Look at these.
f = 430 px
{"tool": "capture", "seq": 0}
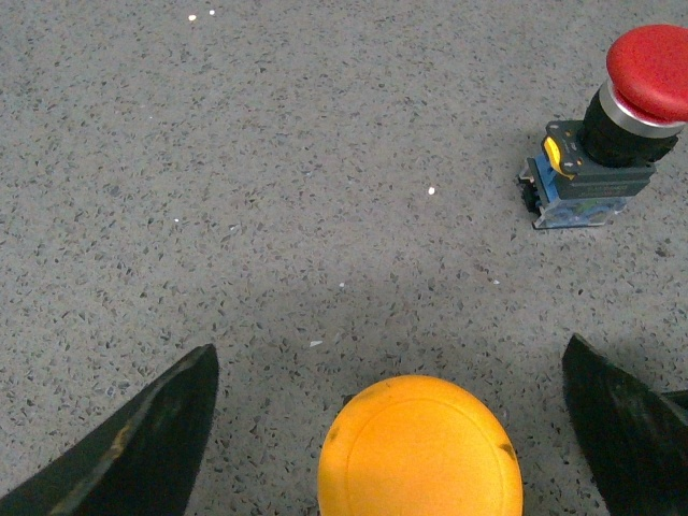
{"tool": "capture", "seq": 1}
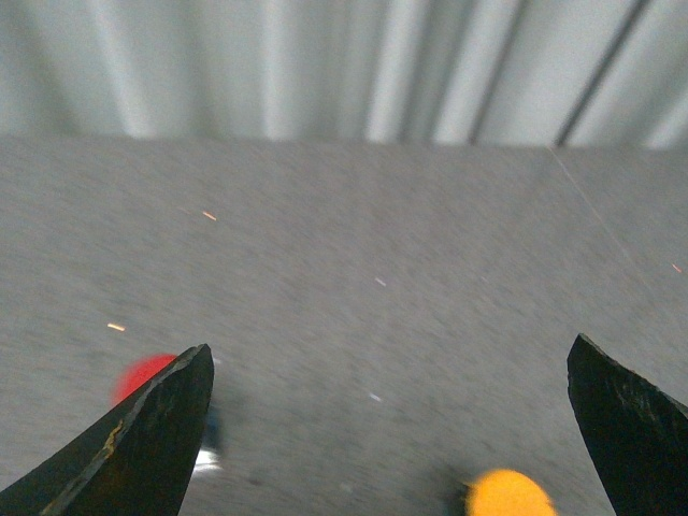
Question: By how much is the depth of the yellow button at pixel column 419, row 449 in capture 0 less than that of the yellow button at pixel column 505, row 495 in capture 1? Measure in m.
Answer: 0.114 metres.

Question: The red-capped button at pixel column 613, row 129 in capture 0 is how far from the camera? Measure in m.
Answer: 0.143 metres.

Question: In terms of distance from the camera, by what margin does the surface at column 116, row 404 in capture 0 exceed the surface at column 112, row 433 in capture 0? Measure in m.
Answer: 0.081 metres.

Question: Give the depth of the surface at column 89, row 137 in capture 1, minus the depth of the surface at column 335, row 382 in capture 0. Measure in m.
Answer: 0.289 metres.

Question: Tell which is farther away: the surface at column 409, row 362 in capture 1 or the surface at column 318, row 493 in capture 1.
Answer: The surface at column 409, row 362 in capture 1.

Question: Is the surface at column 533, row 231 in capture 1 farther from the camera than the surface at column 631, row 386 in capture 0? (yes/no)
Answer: Yes.

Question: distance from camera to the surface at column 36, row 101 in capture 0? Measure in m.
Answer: 0.215 metres.

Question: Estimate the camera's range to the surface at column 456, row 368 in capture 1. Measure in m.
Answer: 0.313 metres.

